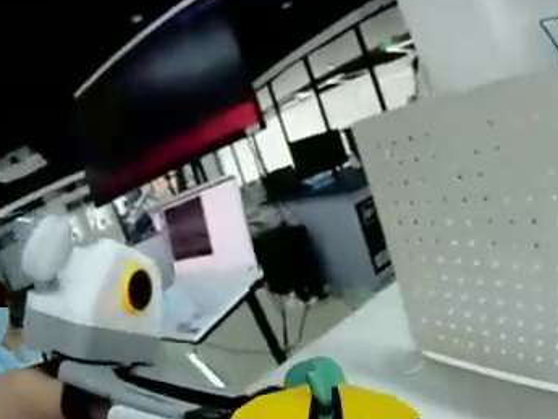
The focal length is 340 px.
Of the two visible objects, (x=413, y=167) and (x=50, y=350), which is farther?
(x=413, y=167)

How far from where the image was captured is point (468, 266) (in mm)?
352

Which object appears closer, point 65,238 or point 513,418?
point 65,238

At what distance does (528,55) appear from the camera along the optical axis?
1.90 m

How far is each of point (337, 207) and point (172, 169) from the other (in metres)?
1.85

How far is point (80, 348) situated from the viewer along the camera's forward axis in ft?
0.42

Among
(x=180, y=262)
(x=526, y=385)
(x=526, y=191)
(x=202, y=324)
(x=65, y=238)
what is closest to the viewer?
(x=65, y=238)

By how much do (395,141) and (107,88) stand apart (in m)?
0.74

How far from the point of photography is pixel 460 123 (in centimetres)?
30.3

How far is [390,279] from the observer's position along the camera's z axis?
2512 millimetres

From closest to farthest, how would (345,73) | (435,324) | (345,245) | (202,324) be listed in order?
(435,324) < (202,324) < (345,245) < (345,73)

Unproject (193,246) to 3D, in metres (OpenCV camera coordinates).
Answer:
(-0.237, 0.100, 0.920)

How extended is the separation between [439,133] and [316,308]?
2.53 metres

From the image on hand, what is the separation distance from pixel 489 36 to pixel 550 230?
248.1 cm

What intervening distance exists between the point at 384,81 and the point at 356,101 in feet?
1.76

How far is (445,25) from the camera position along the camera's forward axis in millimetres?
2179

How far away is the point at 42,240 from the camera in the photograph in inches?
5.71

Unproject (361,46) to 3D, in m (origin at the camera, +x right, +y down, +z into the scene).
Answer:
(0.945, -2.004, 3.751)

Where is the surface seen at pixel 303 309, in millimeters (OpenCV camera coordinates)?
(190, 827, 2743)

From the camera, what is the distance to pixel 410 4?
2.34 metres

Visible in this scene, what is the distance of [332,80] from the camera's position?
4.38 metres

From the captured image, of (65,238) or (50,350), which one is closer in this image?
(50,350)

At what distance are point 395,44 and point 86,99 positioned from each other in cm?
351.5
